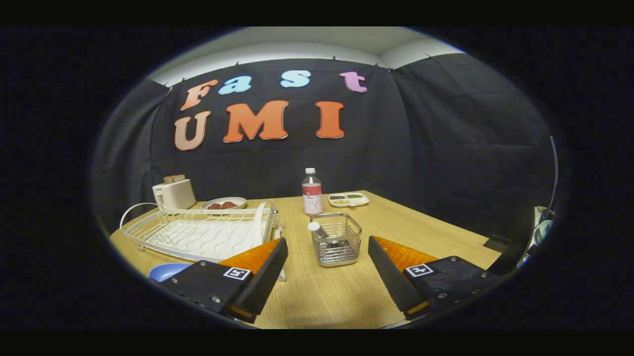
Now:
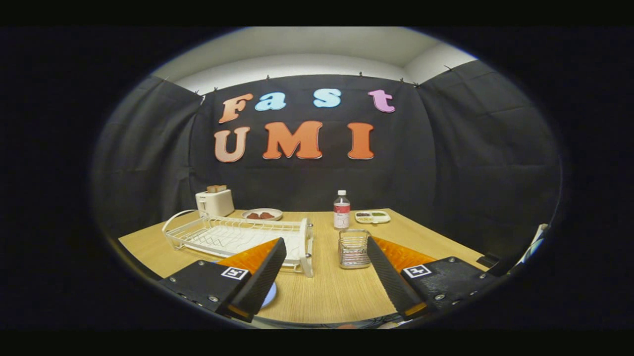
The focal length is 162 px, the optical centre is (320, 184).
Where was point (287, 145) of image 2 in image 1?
[249, 126]
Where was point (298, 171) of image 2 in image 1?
[262, 153]
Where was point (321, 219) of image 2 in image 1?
[290, 205]
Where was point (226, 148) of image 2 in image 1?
[186, 135]
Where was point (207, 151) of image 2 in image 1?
[167, 141]
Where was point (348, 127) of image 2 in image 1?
[317, 105]
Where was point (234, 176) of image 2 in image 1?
[194, 165]
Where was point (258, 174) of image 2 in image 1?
[219, 160]
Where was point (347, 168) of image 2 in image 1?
[315, 147]
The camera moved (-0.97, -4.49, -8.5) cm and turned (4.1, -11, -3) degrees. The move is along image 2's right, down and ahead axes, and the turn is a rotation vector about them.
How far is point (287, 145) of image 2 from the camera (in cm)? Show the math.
In image 1: (249, 126)
Lens distortion: too large to triangulate
Estimated depth ≈ 89.4 cm
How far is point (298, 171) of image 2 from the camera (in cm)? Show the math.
In image 1: (262, 153)
Lens distortion: too large to triangulate
Estimated depth ≈ 90.0 cm
